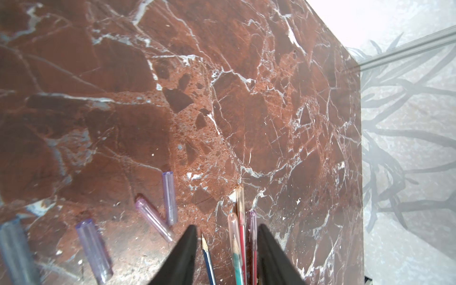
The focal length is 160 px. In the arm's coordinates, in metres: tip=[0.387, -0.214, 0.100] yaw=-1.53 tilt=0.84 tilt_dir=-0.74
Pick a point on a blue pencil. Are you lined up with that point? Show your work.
Blue pencil: at (206, 254)
Spot straight below the gripper: (177, 202)
Offset right in the image ≈ 0.037 m
Offset up in the image ≈ -0.060 m
Image right, in the arm's axes = (cos(yaw), sin(yaw)) = (cos(-1.53), sin(-1.53)) = (0.041, -0.999)
Image up, in the arm's axes = (-sin(yaw), cos(yaw)) = (0.999, 0.041)
Move = offset right * image right + offset up * image up = 0.037 * (0.041, -0.999) + (-0.060) * (0.999, 0.041) = (-0.058, -0.039) m
Goal = tip + move = (0.387, -0.214) + (-0.058, -0.039) = (0.329, -0.253) m
Length of the move = sqrt((-0.058)^2 + (-0.039)^2) = 0.070 m
Lined up (within 0.02 m)? 0.070 >= 0.02, so no
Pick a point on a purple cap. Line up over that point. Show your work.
Purple cap: at (89, 236)
Spot straight below the gripper: (177, 202)
Offset right in the image ≈ -0.066 m
Offset up in the image ≈ -0.013 m
Image right, in the arm's axes = (cos(yaw), sin(yaw)) = (cos(-1.53), sin(-1.53)) = (0.041, -0.999)
Image up, in the arm's axes = (-sin(yaw), cos(yaw)) = (0.999, 0.041)
Move = offset right * image right + offset up * image up = -0.066 * (0.041, -0.999) + (-0.013) * (0.999, 0.041) = (-0.016, 0.065) m
Goal = tip + move = (0.387, -0.214) + (-0.016, 0.065) = (0.371, -0.149) m
Length of the move = sqrt((-0.016)^2 + 0.065^2) = 0.067 m
Lined up before moving (within 0.02 m)? 0.067 >= 0.02, so no
